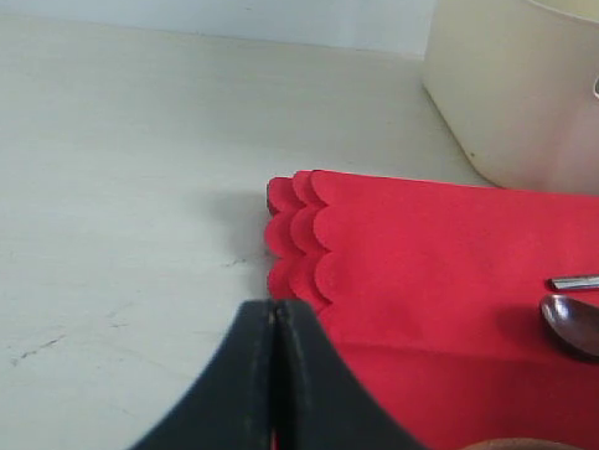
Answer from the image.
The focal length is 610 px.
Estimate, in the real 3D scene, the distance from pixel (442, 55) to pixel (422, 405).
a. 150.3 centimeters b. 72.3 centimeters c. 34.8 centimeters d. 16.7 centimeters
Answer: c. 34.8 centimeters
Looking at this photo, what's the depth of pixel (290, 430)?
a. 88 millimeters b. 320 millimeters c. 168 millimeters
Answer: a. 88 millimeters
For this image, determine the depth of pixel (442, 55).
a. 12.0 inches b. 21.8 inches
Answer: b. 21.8 inches
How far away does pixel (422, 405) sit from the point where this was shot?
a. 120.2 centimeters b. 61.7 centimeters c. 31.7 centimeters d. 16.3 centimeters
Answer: c. 31.7 centimeters
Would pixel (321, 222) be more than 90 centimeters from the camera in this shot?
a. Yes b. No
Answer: b. No
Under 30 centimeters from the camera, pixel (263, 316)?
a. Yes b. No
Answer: a. Yes
